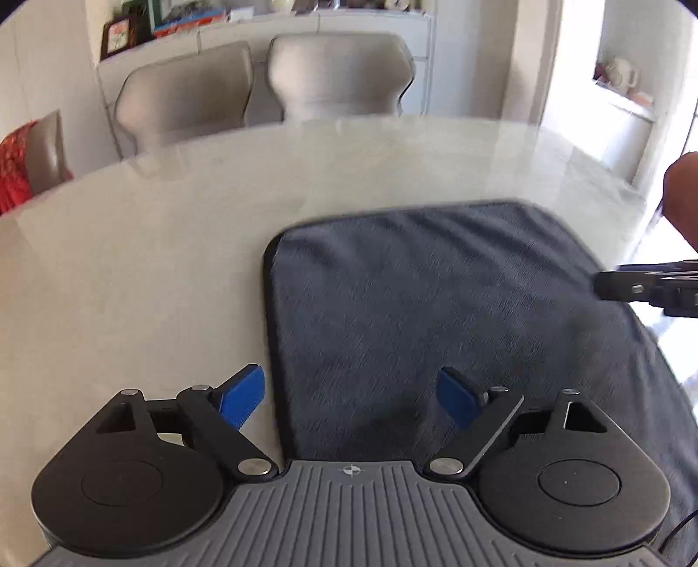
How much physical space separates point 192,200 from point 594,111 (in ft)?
6.02

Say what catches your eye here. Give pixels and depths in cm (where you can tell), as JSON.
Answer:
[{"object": "red cover", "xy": [12, 169]}, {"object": "dark blue-grey towel", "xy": [445, 305], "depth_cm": 20.7}, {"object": "pale table", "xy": [144, 262], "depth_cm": 24.9}]

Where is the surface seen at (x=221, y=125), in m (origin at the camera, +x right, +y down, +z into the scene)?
(-0.400, -0.524, 0.856)

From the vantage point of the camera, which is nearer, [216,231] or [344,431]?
[344,431]

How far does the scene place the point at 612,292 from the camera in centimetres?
15.7

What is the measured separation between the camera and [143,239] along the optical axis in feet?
0.89

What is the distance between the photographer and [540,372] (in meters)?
0.17

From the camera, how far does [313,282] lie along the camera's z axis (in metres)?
0.22

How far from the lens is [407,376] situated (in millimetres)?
175

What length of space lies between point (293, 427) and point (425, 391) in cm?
7.3

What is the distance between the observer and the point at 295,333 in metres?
0.20

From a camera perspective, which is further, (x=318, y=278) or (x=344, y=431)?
(x=318, y=278)

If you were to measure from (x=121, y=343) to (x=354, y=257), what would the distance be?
0.612ft

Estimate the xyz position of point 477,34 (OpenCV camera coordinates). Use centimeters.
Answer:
(51.0, -105.0, 92.6)

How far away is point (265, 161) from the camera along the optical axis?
366mm

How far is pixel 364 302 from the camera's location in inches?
8.27

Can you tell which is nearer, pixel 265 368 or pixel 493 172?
pixel 265 368

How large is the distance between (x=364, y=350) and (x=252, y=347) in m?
0.07
